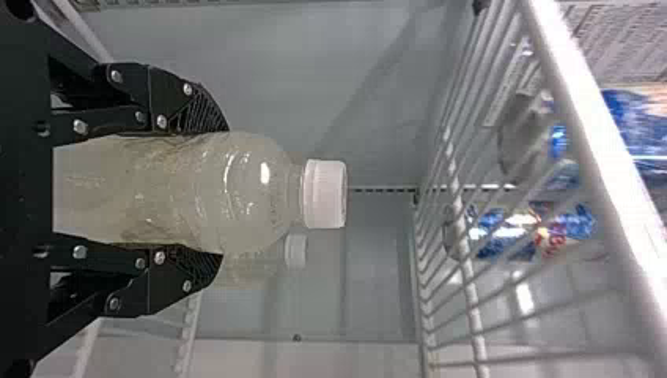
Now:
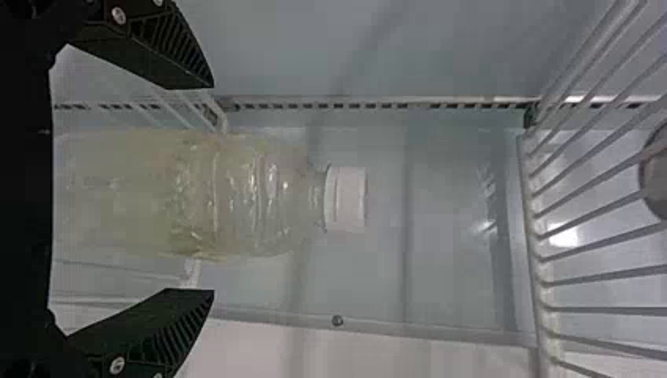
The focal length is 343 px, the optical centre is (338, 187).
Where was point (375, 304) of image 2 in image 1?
[322, 325]
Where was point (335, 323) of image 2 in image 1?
[295, 339]
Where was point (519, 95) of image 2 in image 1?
[409, 183]
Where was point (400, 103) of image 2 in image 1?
hidden
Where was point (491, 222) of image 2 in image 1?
[398, 265]
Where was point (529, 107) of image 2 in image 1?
[416, 191]
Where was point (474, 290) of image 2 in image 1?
[387, 311]
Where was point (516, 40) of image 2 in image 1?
[395, 157]
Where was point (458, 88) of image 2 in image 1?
[371, 180]
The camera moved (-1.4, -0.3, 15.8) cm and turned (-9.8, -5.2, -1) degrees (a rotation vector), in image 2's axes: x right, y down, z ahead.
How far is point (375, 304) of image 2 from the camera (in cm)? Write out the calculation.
Match in image 1: (322, 325)
Lens distortion: small
Without the rotation = (322, 325) rotated by (9.8, 5.2, 1) degrees = (351, 261)
Disparity in y = 261 − 304 = -43 px
Pixels from centre = 261 − 187 = 74 px
Depth = (focal length × move down − pixels from centre × move ahead) ÷ disparity = (343 × (-0.3) − 74 × 15.8) ÷ (-43) = (-102.9 − 1169.2) ÷ (-43) = -1272.1 ÷ (-43) = 29.6 cm
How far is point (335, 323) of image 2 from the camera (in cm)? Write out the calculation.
Match in image 1: (295, 339)
Lens distortion: small
Without the rotation = (295, 339) rotated by (9.8, 5.2, 1) degrees = (326, 272)
Disparity in y = 272 − 323 = -51 px
Pixels from centre = 272 − 187 = 85 px
Depth = (focal length × move down − pixels from centre × move ahead) ÷ disparity = (343 × (-0.3) − 85 × 15.8) ÷ (-51) = (-102.9 − 1343) ÷ (-51) = -1445.9 ÷ (-51) = 28.4 cm
